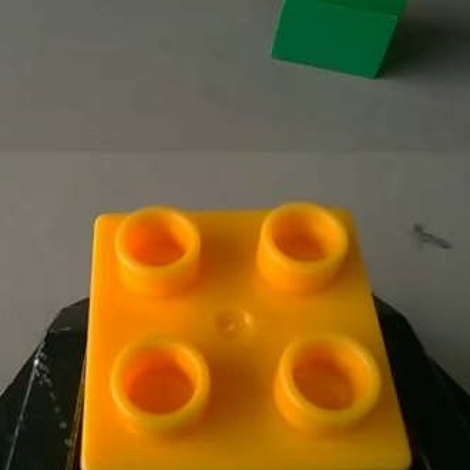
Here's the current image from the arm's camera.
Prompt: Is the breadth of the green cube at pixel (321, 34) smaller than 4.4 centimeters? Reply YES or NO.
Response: YES

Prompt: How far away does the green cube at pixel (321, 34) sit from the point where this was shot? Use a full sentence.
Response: The green cube at pixel (321, 34) lies at roughly 16.5 centimeters from the camera.

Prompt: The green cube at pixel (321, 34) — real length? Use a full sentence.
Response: The estimated length of the green cube at pixel (321, 34) is 3.2 centimeters.

